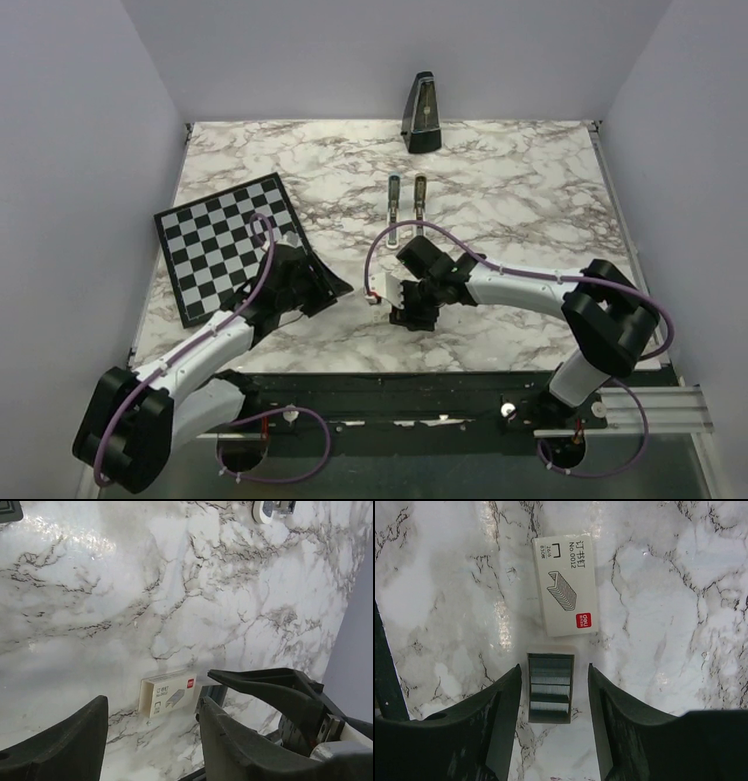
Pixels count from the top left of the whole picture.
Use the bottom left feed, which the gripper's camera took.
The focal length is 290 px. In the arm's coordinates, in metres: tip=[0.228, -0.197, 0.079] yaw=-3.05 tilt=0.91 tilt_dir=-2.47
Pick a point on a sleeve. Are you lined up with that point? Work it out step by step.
Sleeve: pixel (166, 695)
Where the gripper would land if it went straight down: (81, 664)
Error right in the image ≈ 0.064 m
Error up in the image ≈ -0.044 m
Image right, in the arm's axes = (cos(yaw), sin(yaw)) = (cos(-3.05), sin(-3.05)) = (-0.996, -0.091)
Image up, in the arm's axes = (-sin(yaw), cos(yaw)) = (0.091, -0.996)
Move = error right × image right + error up × image up = 0.064 × (-0.996, -0.091) + (-0.044) × (0.091, -0.996) = (-0.068, 0.038) m
New position = tip + move = (0.228, -0.197) + (-0.068, 0.038) = (0.160, -0.159) m
Distance to move = √((-0.068)² + 0.038²) = 0.078 m
Lined up (within 0.02 m)? 0.078 ≥ 0.02, so no
